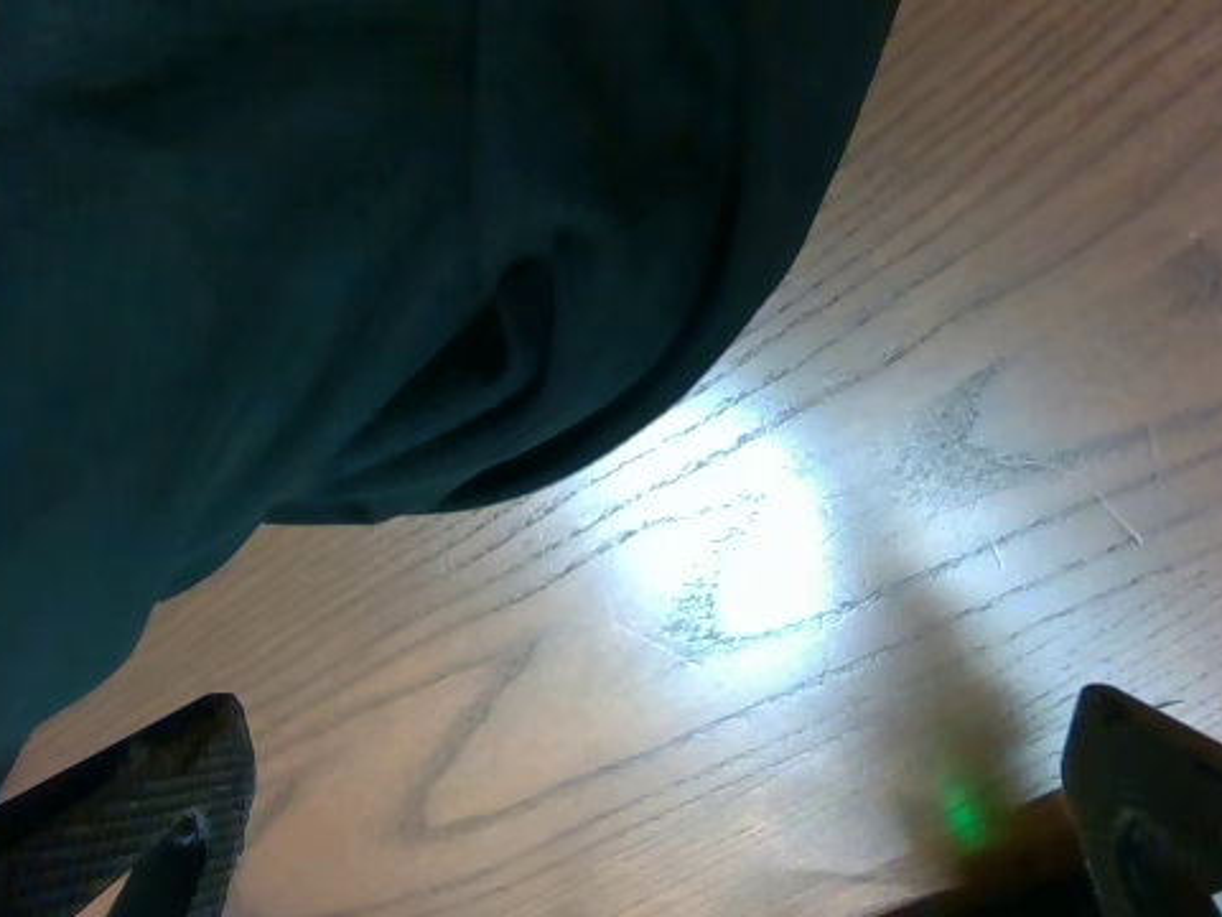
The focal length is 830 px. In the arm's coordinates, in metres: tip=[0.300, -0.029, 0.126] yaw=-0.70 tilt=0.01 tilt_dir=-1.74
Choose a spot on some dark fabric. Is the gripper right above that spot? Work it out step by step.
Dark fabric: at (334, 250)
Spot straight below the gripper: (651, 369)
Offset right in the image: about -0.078 m
Offset up in the image: about 0.031 m
Image right, in the arm's axes = (cos(yaw), sin(yaw)) = (cos(-0.70), sin(-0.70)) = (0.765, -0.644)
Image up, in the arm's axes = (-sin(yaw), cos(yaw)) = (0.644, 0.765)
Move = offset right * image right + offset up * image up = -0.078 * (0.765, -0.644) + 0.031 * (0.644, 0.765) = (-0.040, 0.074) m
New position = tip + move = (0.300, -0.029) + (-0.040, 0.074) = (0.260, 0.045) m
Distance to move = sqrt((-0.040)^2 + 0.074^2) = 0.084 m
Lined up (within 0.02 m)? 0.084 >= 0.02, so no
